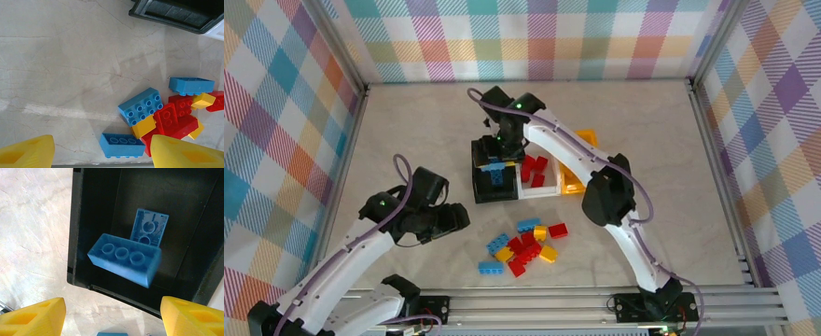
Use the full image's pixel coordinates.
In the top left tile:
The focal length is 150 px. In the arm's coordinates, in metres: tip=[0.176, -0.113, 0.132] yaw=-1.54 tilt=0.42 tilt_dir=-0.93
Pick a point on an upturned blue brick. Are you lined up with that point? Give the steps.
Upturned blue brick: at (121, 144)
Going straight down, the gripper lands at: (71, 95)
Offset right in the image ≈ 0.063 m
Offset up in the image ≈ -0.074 m
Image right, in the arm's axes = (cos(yaw), sin(yaw)) = (cos(-1.54), sin(-1.54)) = (0.031, -1.000)
Image up, in the arm's axes = (-sin(yaw), cos(yaw)) = (1.000, 0.031)
Move = offset right × image right + offset up × image up = 0.063 × (0.031, -1.000) + (-0.074) × (1.000, 0.031) = (-0.072, -0.065) m
Goal = tip + move = (0.176, -0.113) + (-0.072, -0.065) = (0.104, -0.178) m
Distance to move = √((-0.072)² + (-0.065)²) = 0.097 m
Lined up (within 0.02 m)? 0.097 ≥ 0.02, so no
